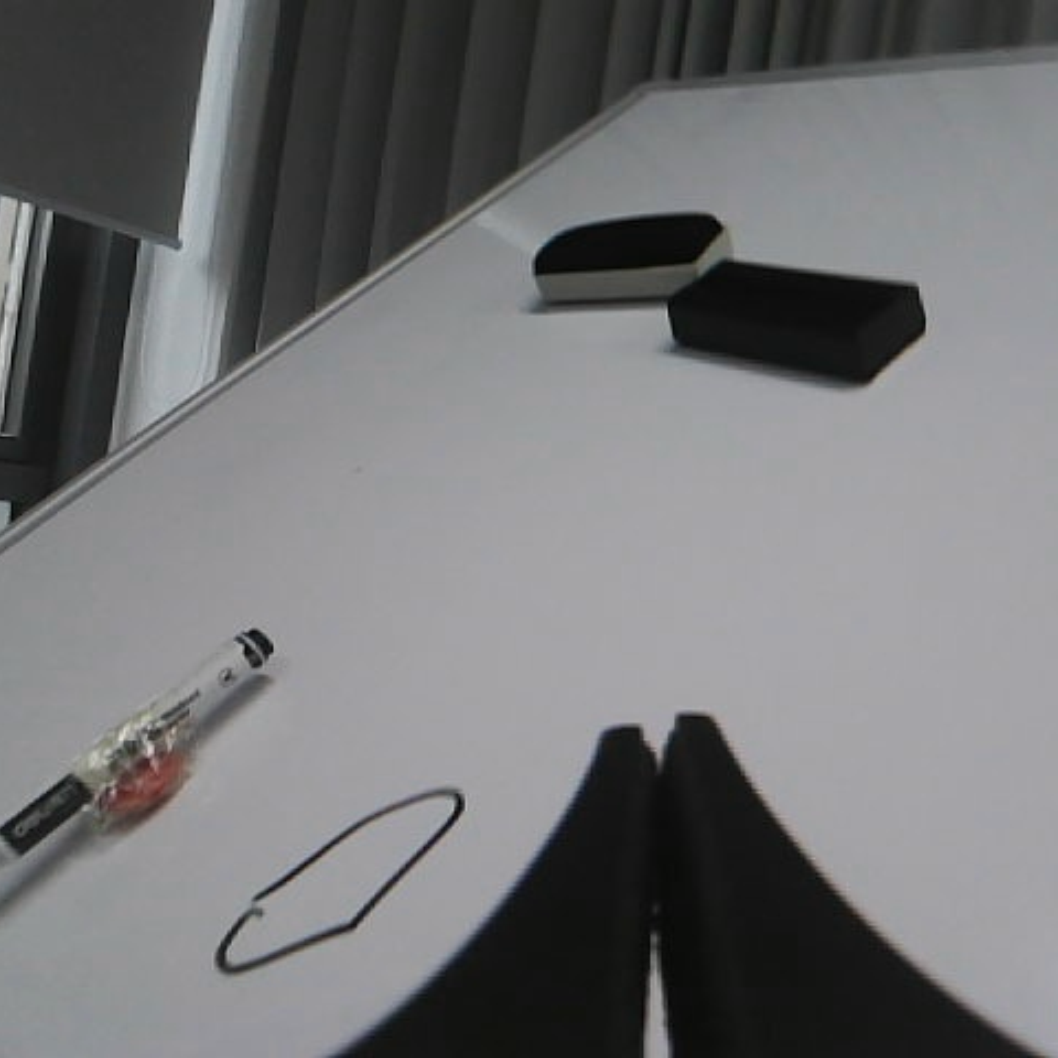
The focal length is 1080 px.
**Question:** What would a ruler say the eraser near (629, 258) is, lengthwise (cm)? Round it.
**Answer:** 12 cm.

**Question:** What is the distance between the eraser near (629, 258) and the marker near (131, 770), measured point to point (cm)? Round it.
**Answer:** 38 cm.

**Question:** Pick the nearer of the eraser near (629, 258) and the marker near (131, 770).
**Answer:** The marker.

